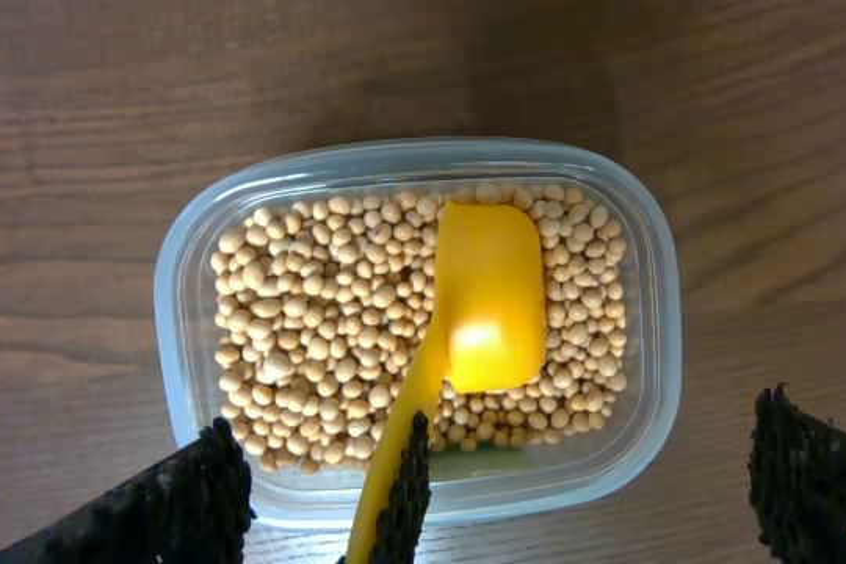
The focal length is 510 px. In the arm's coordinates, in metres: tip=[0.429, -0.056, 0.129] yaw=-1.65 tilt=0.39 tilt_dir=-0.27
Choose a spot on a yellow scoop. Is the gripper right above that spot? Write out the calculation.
Yellow scoop: pixel (483, 342)
Going straight down, the gripper lands at: (469, 383)
Error right in the image ≈ 0.004 m
Error up in the image ≈ 0.013 m
Image right, in the arm's axes = (cos(yaw), sin(yaw)) = (cos(-1.65), sin(-1.65)) = (-0.079, -0.997)
Image up, in the arm's axes = (-sin(yaw), cos(yaw)) = (0.997, -0.079)
Move = error right × image right + error up × image up = 0.004 × (-0.079, -0.997) + 0.013 × (0.997, -0.079) = (0.013, -0.005) m
New position = tip + move = (0.429, -0.056) + (0.013, -0.005) = (0.442, -0.061) m
Distance to move = √(0.013² + (-0.005)²) = 0.014 m
Lined up (within 0.02 m)? 0.014 < 0.02, so yes
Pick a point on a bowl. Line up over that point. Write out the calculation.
Bowl: pixel (494, 484)
Going straight down, the gripper lands at: (469, 383)
Error right in the image ≈ 0.009 m
Error up in the image ≈ -0.036 m
Image right, in the arm's axes = (cos(yaw), sin(yaw)) = (cos(-1.65), sin(-1.65)) = (-0.079, -0.997)
Image up, in the arm's axes = (-sin(yaw), cos(yaw)) = (0.997, -0.079)
Move = error right × image right + error up × image up = 0.009 × (-0.079, -0.997) + (-0.036) × (0.997, -0.079) = (-0.037, -0.006) m
New position = tip + move = (0.429, -0.056) + (-0.037, -0.006) = (0.392, -0.062) m
Distance to move = √((-0.037)² + (-0.006)²) = 0.037 m
Lined up already (within 0.02 m)? 0.037 ≥ 0.02, so no
